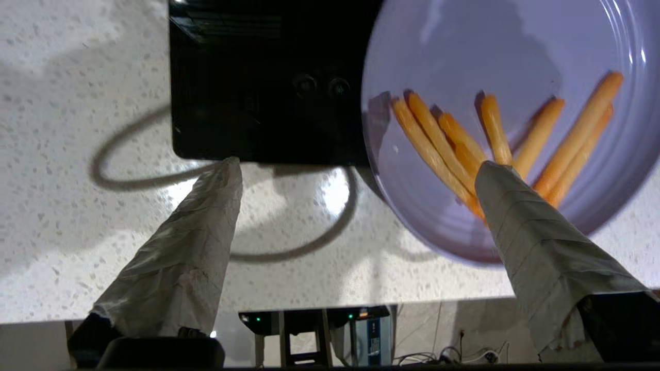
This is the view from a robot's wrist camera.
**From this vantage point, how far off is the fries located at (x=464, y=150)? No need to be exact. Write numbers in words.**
Two hundred three millimetres.

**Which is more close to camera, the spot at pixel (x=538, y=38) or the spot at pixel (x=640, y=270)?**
The spot at pixel (x=538, y=38).

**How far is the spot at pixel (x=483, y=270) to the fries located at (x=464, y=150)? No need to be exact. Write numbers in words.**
One hundred six millimetres.

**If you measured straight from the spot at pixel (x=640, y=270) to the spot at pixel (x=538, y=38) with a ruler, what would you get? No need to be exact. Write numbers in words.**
Two hundred thirty-six millimetres.

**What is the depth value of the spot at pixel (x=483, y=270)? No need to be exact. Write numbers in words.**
Two hundred fifty-four millimetres.

